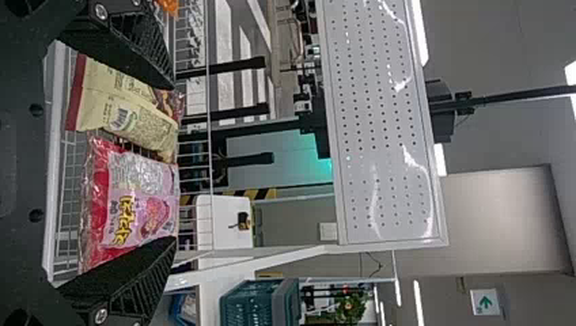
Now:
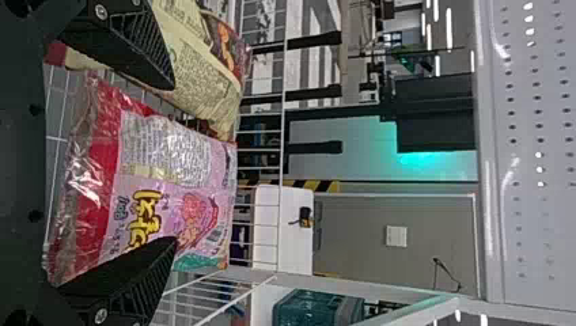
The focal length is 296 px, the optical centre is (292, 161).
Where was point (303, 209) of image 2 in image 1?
[241, 214]
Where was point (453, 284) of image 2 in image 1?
[375, 265]
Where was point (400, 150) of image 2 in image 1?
[320, 156]
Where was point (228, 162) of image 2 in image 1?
[173, 177]
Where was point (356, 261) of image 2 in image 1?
hidden
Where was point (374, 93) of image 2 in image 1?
[307, 102]
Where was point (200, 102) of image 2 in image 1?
[151, 140]
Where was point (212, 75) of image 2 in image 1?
[158, 122]
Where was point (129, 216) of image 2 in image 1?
[118, 212]
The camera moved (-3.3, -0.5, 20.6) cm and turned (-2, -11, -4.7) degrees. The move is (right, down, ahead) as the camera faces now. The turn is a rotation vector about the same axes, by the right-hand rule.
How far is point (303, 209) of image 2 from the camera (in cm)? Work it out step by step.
In image 1: (241, 214)
Lens distortion: small
Corrected for the turn = (241, 214) rotated by (2, 11, 4.7) degrees = (295, 201)
Disparity in x = 295 - 303 = -8 px, too small to triangulate
Depth ~ 116.8 cm
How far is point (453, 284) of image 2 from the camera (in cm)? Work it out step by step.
In image 1: (375, 265)
Lens distortion: small
Corrected for the turn = (375, 265) rotated by (2, 11, 4.7) degrees = (430, 270)
Disparity in x = 430 - 453 = -23 px
Pixels from centre = 430 - 292 = 138 px
Depth = (focal length * move right - pixels from centre * move ahead) / disparity = (296 * (-3.3) - 138 * 20.6) / (-23) = (-976.8 - 2842.8) / (-23) = -3819.6 / (-23) = 166.1 cm
